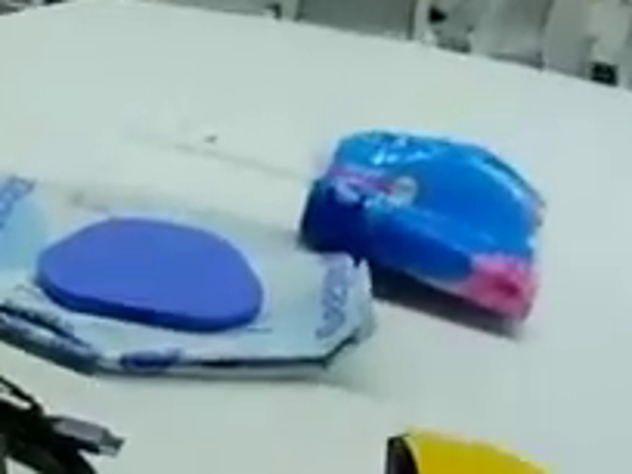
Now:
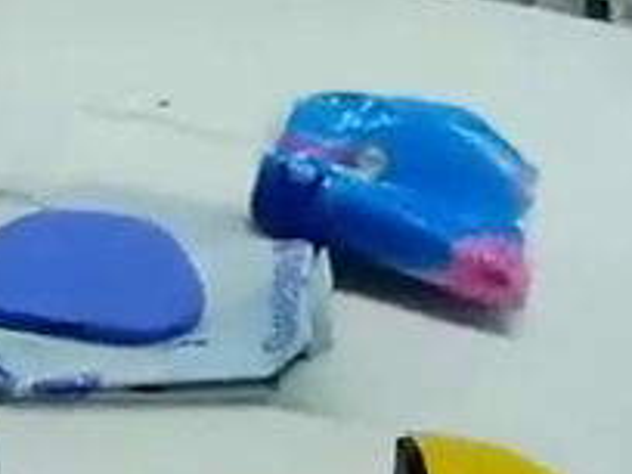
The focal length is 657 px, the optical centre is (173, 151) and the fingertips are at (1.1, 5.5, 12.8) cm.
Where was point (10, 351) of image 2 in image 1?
[94, 332]
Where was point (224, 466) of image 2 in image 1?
[285, 428]
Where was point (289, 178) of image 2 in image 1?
[336, 199]
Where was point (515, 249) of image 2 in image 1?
[525, 265]
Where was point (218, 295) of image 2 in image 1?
[274, 294]
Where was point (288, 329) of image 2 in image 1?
[337, 319]
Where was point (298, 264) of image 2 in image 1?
[344, 271]
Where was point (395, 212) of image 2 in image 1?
[425, 232]
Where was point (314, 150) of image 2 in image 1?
[356, 178]
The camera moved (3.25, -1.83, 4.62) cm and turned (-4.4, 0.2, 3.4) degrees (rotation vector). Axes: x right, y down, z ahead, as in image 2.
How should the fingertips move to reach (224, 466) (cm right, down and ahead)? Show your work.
Same point in image 1: (285, 428)
Lens distortion: noticeable, but triangulation still works here
Corrected for the turn = (285, 428) rotated by (4.4, -0.2, -3.4) degrees = (294, 363)
Parallax in y = 363 - 466 = -103 px
Pixels from centre = 363 - 151 = 212 px
Depth = (focal length × move down - pixels from centre × move ahead) / parallax = (657 × (-1.83) - 212 × 4.62) / (-103) = (-1202.31 - 979.44) / (-103) = -2181.75 / (-103) = 21.2 cm
Right of the camera ≈ 1.8 cm
Down from the camera ≈ 11.1 cm
Offset = (right, down, depth) - fingertips = (1.8, 11.1, 21.2) - (1.1, 5.5, 12.8) = (0.7, 5.6, 8.4) cm
Between the fingers? no
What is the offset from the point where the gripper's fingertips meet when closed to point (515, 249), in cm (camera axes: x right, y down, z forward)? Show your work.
Same point in image 1: (525, 265)
Lens distortion: noticeable, but triangulation still works here
Corrected for the turn = (525, 265) rotated by (4.4, -0.2, -3.4) degrees = (523, 193)
Parallax in y = 193 - 249 = -56 px
Pixels from centre = 193 - 151 = 42 px
Depth = (focal length × move down - pixels from centre × move ahead) / parallax = (657 × (-1.83) - 42 × 4.62) / (-56) = (-1202.31 - 194.04) / (-56) = -1396.35 / (-56) = 24.9 cm
Right of the camera ≈ 14.5 cm
Down from the camera ≈ 4.1 cm
Offset = (right, down, depth) - fingertips = (14.5, 4.1, 24.9) - (1.1, 5.5, 12.8) = (13.4, -1.4, 12.1) cm
Between the fingers? no
